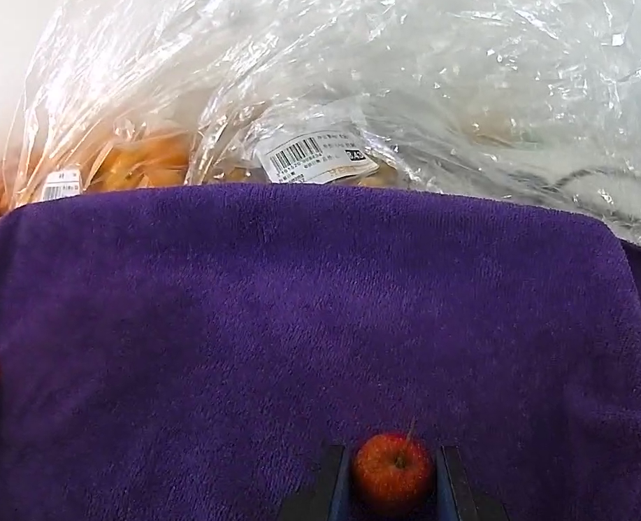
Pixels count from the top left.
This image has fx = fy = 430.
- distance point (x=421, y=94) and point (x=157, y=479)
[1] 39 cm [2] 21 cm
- [2] 21 cm
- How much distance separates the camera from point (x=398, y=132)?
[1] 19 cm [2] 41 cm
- [1] 19 cm
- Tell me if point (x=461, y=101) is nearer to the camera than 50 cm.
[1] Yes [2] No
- [1] Yes
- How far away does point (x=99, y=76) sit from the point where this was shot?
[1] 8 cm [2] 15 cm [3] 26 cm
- [3] 26 cm
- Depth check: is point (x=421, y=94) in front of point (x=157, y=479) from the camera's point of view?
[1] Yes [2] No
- [2] No
